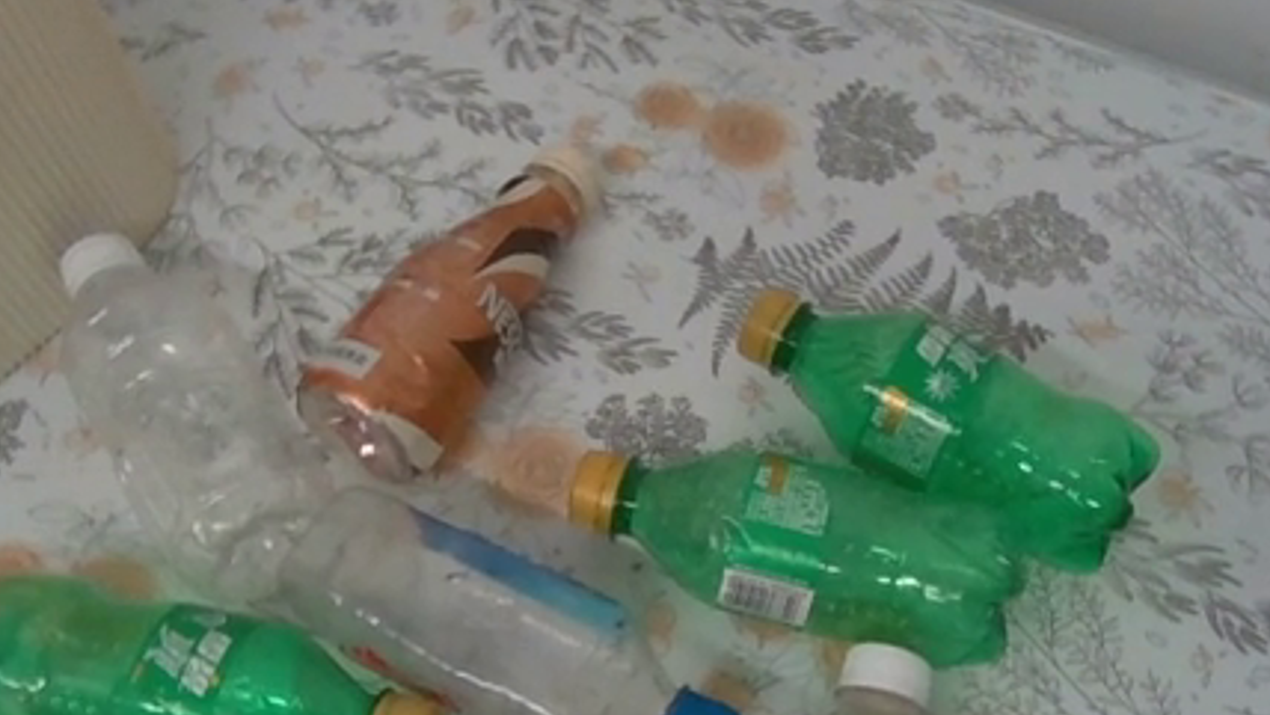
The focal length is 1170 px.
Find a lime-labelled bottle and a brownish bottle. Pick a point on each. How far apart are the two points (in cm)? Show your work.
Lime-labelled bottle: at (918, 402), depth ~ 41.6 cm
Brownish bottle: at (399, 387), depth ~ 41.9 cm
Gap in the image plane ~ 18.6 cm
Depth gap = 41.9 - 41.6 = 0.3 cm
Total distance = sqrt(gap in the image plane**2 + depth gap**2) = sqrt(18.6**2 + 0.3**2) = 18.6 cm
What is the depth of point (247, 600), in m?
0.402
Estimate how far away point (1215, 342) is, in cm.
49.8
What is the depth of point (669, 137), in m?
0.551
